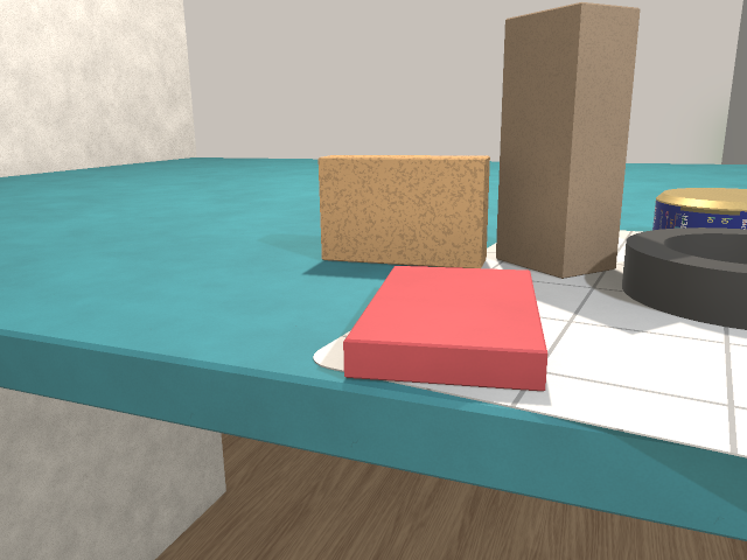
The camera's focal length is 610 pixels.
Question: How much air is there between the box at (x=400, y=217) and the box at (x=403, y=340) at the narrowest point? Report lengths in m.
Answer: About 0.05 metres.

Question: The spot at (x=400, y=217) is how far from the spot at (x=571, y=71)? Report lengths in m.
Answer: About 0.12 metres.

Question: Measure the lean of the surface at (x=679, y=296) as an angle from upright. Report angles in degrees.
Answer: About 0 degrees.

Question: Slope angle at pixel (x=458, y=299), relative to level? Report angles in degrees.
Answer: About 0 degrees.

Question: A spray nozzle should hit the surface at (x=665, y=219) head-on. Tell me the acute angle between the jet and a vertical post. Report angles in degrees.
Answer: About 90 degrees.

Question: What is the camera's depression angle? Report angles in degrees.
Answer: About 15 degrees.

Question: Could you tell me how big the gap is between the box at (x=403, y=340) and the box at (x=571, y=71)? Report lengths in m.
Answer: About 0.04 metres.

